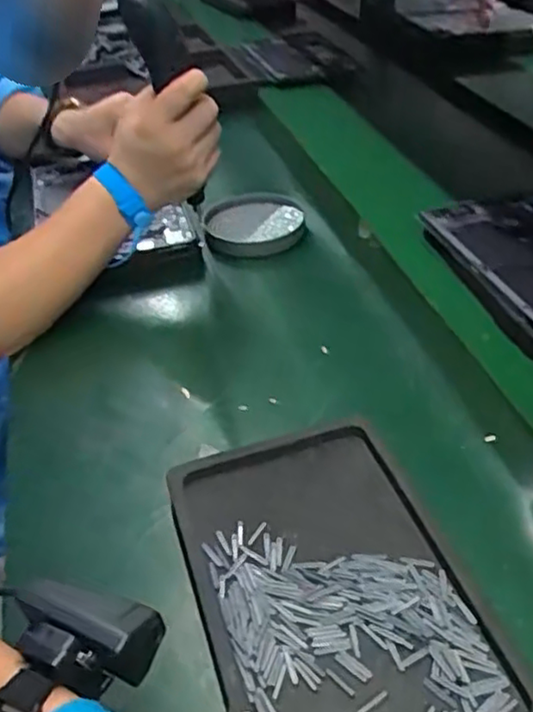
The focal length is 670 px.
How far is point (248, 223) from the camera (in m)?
0.750
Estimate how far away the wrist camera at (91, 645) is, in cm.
31.9
